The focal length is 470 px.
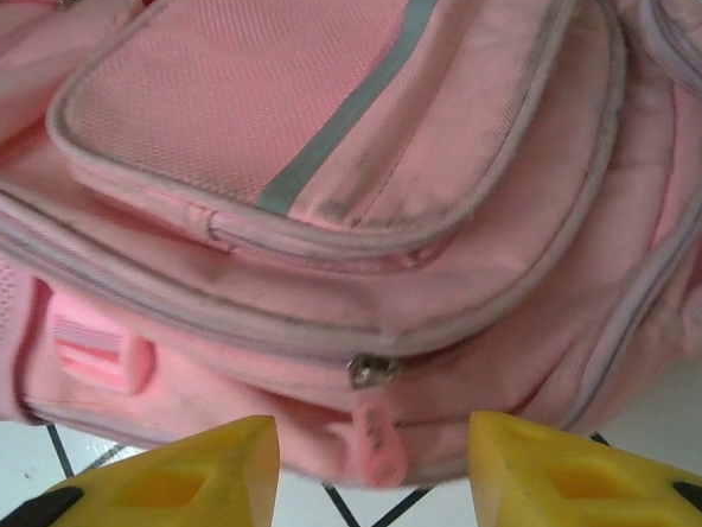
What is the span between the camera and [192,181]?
0.132 m

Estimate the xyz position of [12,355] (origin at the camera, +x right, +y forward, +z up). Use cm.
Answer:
(-11.9, 16.5, -3.2)

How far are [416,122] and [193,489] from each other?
11.3 cm

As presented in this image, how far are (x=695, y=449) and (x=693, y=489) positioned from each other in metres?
0.152

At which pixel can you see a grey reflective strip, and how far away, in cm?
[337, 129], 13.9 cm

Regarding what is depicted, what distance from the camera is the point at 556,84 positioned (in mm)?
167

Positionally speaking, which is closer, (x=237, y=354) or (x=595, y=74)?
(x=237, y=354)

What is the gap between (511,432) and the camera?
79 mm

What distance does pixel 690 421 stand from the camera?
18.0 cm

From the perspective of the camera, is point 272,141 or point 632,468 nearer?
point 632,468

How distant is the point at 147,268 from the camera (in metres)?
0.126

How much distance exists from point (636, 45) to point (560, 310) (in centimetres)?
12.1

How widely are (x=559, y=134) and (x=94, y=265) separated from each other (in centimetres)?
15.1

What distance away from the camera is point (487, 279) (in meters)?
0.131

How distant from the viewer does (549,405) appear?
0.132 m

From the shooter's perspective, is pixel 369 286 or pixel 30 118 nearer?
pixel 369 286

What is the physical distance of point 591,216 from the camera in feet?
0.492

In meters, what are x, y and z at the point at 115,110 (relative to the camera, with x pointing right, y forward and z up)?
(-0.074, 0.147, 0.048)
